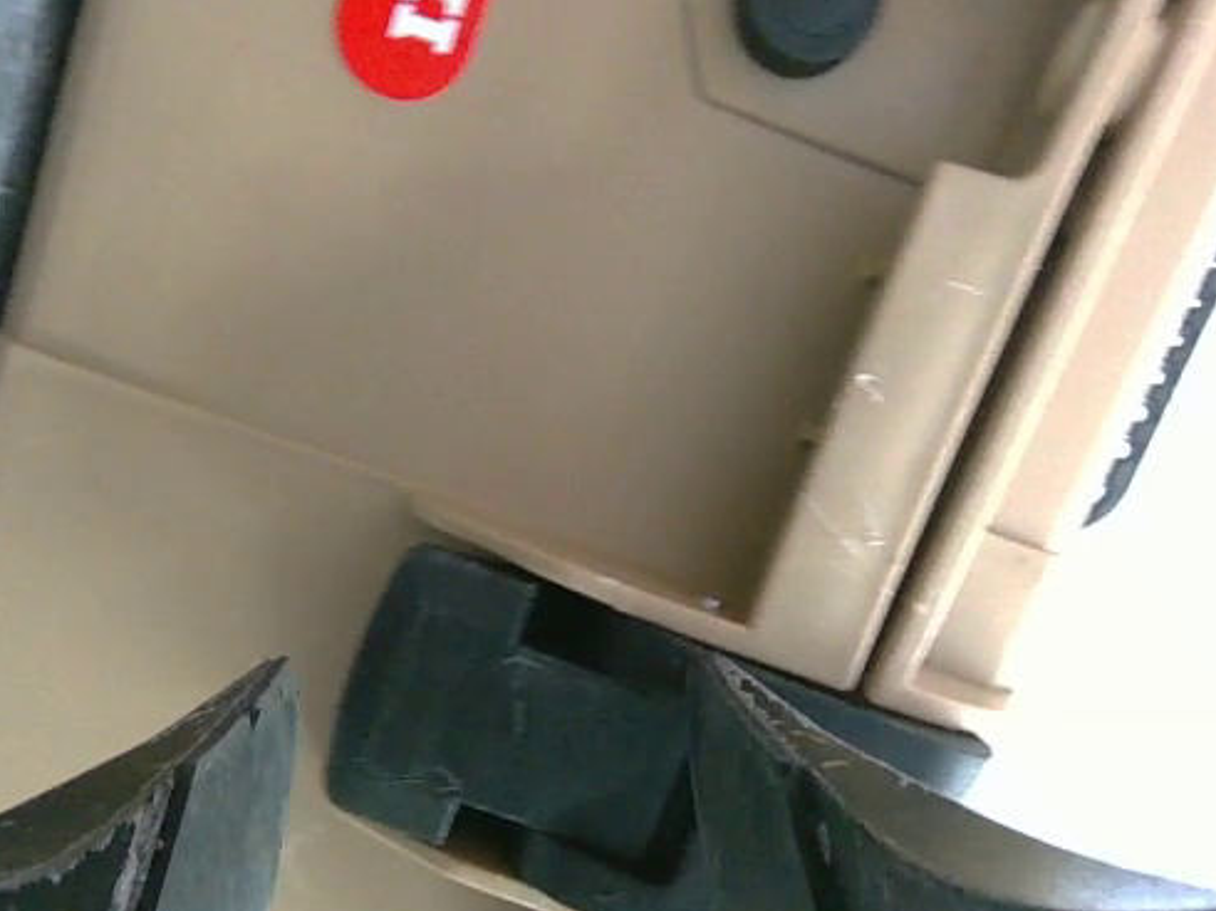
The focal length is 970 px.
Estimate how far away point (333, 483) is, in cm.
18.1
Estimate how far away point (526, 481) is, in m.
0.178
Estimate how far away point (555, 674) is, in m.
0.159
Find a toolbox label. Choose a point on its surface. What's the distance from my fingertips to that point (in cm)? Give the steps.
Where the fingertips would meet: at (489, 683), depth ≈ 14.9 cm
Toolbox label: at (407, 8), depth ≈ 16.6 cm
Ahead = object depth - fingertip depth = 16.6 - 14.9 = 1.7 cm
Right of the fingertips ≈ -1.4 cm
Down from the fingertips ≈ -11.4 cm
Total distance = √(ahead² + right² + down²) = √(1.7² + (-1.4)² + (-11.4)²) = 11.6 cm
